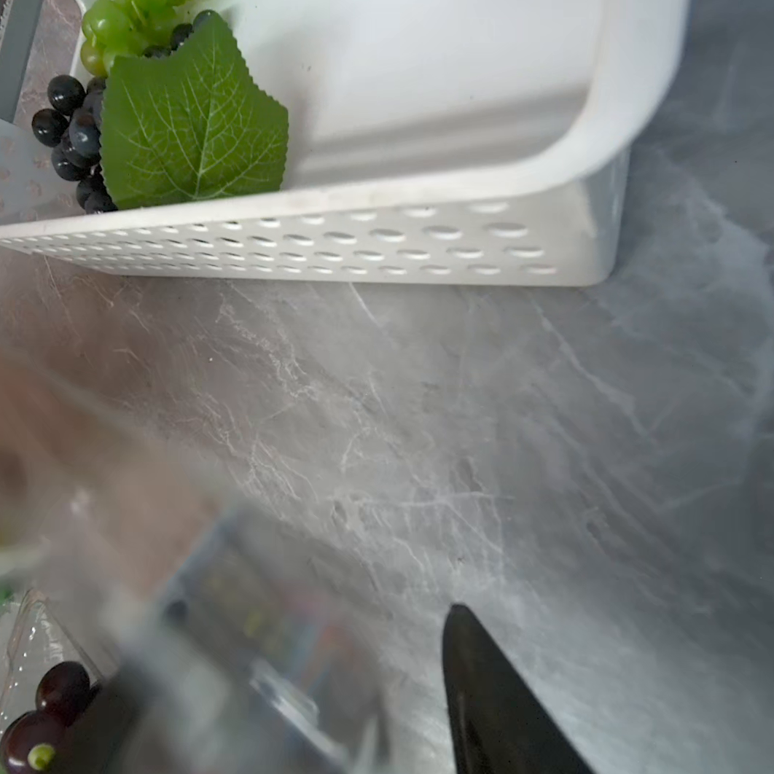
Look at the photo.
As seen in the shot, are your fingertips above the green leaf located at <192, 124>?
No.
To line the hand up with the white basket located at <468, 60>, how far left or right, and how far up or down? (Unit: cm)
5.6 cm to the right / 9.7 cm up.
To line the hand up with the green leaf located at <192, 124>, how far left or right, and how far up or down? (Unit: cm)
4.7 cm to the left / 7.7 cm up.
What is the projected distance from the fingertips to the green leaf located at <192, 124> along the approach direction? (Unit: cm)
13.6 cm.
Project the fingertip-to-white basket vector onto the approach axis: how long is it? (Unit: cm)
14.9 cm.
